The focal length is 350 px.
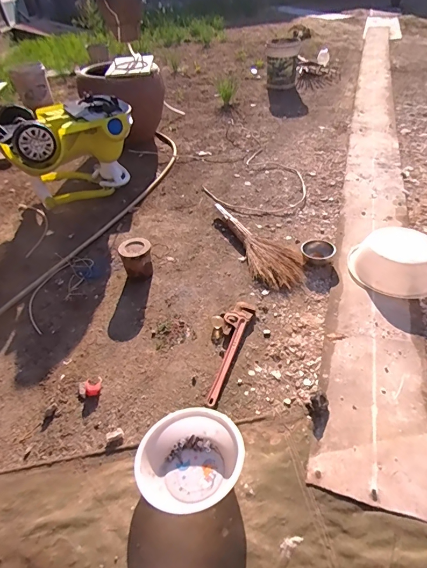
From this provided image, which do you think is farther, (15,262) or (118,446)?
(15,262)

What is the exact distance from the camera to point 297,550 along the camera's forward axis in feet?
2.377

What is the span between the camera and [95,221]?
5.741 ft

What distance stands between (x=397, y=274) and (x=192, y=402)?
2.633ft

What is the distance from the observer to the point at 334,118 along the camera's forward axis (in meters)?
2.373

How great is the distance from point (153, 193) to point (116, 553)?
5.155 ft

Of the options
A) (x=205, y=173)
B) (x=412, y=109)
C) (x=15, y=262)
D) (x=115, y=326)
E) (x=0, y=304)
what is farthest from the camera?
(x=412, y=109)

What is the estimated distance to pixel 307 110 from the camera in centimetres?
249.6

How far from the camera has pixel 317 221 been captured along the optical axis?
1.590 meters

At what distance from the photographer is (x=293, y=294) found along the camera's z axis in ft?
4.219

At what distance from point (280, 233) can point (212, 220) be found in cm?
33.4

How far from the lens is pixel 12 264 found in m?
1.609

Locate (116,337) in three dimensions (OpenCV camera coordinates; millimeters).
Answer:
(-341, 189, 1240)

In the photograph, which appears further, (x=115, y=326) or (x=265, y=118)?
(x=265, y=118)

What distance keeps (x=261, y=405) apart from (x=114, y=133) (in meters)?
1.385

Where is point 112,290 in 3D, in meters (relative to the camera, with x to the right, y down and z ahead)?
(-0.401, 0.025, 1.399)

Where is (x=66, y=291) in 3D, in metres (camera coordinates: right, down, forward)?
(-0.598, 0.030, 1.429)

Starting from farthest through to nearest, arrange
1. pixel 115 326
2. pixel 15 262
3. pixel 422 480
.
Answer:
1. pixel 15 262
2. pixel 115 326
3. pixel 422 480

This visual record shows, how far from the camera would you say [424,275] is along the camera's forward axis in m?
1.186

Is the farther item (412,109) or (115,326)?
(412,109)

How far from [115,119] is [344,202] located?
1139 mm

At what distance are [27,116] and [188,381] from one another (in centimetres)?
155.3

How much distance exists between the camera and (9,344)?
125.7 centimetres
